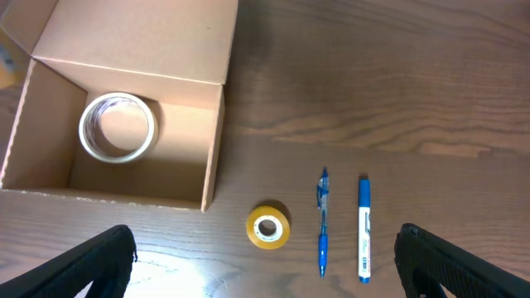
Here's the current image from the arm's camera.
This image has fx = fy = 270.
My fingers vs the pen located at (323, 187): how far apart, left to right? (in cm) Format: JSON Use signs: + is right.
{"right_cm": 8.3}

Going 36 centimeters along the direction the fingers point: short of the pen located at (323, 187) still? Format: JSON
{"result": false}

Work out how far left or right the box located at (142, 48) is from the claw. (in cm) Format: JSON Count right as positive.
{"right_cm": -13.0}

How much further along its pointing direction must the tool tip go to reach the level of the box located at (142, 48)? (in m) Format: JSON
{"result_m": 0.231}

